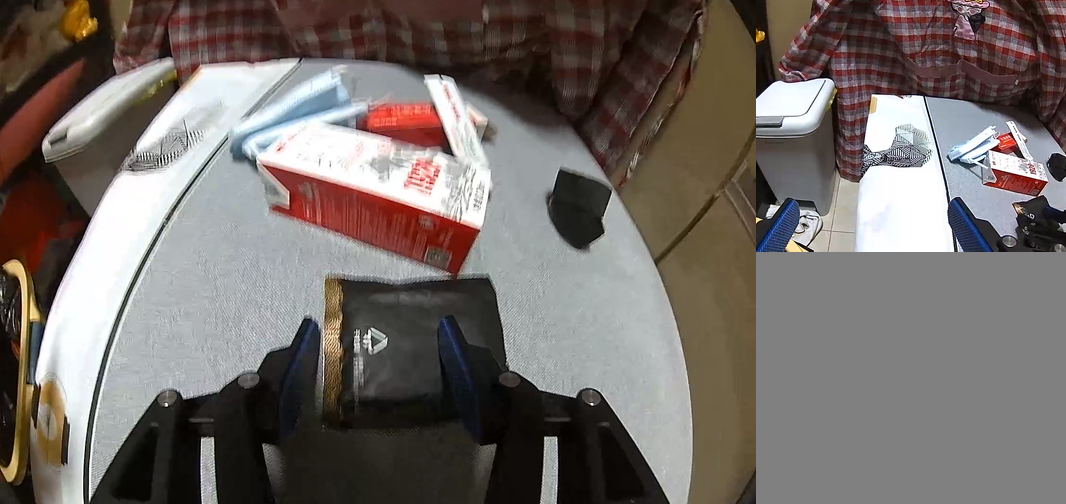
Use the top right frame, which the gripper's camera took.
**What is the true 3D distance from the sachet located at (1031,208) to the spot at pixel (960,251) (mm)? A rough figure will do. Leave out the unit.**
155

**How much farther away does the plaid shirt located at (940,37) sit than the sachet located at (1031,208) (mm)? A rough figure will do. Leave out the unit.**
235

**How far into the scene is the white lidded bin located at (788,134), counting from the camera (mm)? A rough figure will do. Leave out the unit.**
324

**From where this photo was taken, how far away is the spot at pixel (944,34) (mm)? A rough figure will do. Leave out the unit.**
504

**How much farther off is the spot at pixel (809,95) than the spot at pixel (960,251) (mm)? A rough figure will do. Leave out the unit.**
199

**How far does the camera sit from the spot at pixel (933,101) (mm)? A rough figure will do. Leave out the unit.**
533

